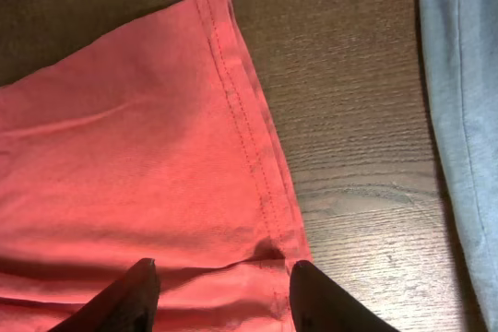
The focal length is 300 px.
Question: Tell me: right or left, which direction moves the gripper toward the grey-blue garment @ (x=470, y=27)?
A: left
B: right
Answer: B

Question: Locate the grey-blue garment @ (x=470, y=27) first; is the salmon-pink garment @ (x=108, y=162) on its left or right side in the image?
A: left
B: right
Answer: A

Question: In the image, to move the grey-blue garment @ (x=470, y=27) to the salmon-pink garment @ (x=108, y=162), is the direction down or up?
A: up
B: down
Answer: B

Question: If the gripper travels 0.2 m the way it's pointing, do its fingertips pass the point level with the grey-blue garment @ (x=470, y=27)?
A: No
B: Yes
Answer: B

